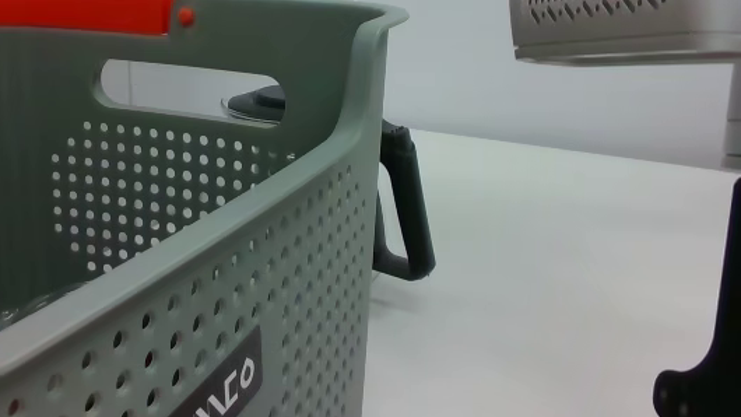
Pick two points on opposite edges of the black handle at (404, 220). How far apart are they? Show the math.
Real size ≈ 9.2 cm
Edges: (404, 128), (404, 279)
Apparent size = 279 - 128 = 151 px
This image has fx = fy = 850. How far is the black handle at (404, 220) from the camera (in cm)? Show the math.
Distance = focal length * real size / apparent size = 850 * 9.2 / 151 = 51.8 cm
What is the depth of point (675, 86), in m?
0.81
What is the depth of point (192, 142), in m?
0.44
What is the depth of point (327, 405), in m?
0.32
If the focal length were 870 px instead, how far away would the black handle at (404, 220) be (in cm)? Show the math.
Distance = focal length * real size / apparent size = 870 * 9.2 / 151 = 53.0 cm
